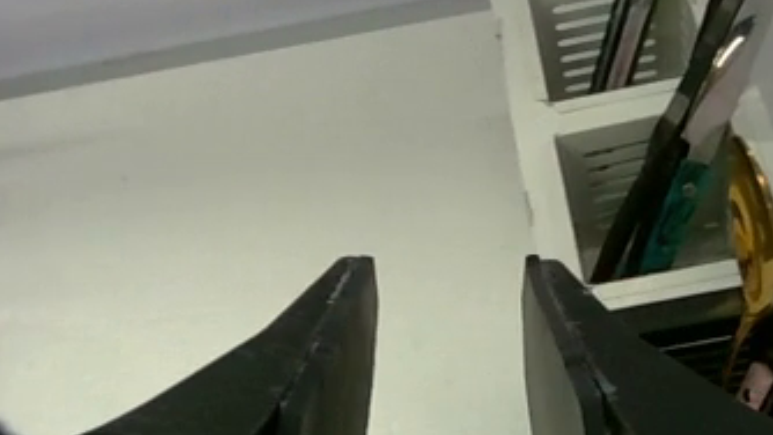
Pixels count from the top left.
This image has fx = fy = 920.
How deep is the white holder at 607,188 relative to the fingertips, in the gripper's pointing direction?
0.186 m
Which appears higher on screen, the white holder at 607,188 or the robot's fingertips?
the white holder at 607,188
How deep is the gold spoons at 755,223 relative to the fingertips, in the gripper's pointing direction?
0.106 m
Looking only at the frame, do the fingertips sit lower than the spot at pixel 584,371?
nope
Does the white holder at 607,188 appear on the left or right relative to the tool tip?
right
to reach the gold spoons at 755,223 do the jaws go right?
yep
